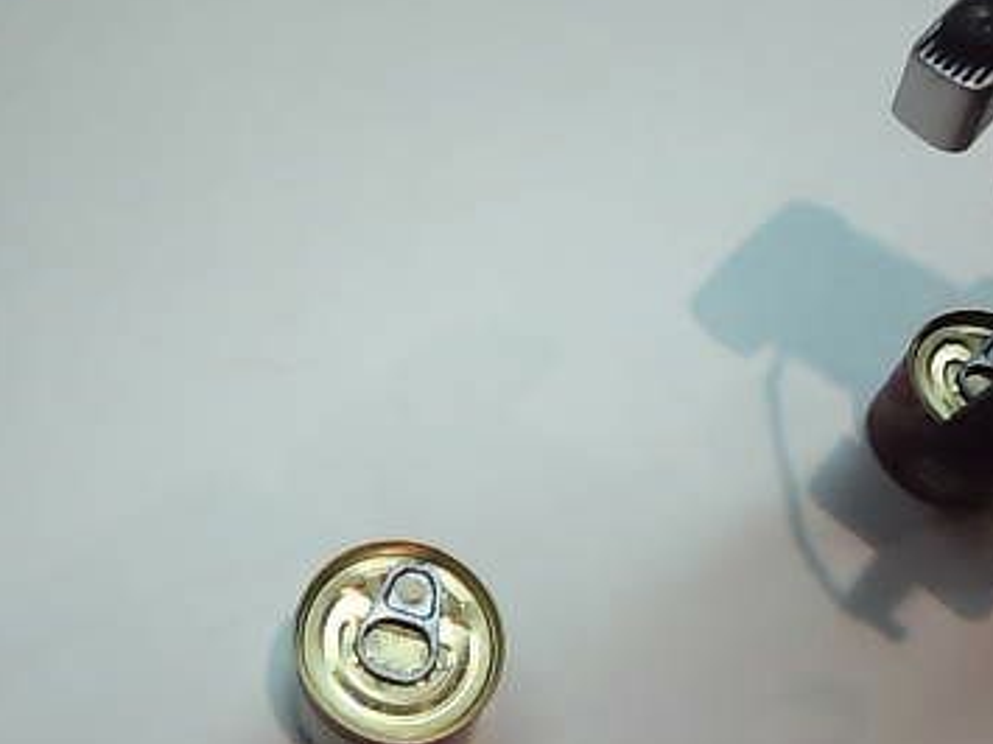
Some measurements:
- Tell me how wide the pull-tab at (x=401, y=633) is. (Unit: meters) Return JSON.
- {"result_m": 0.019}
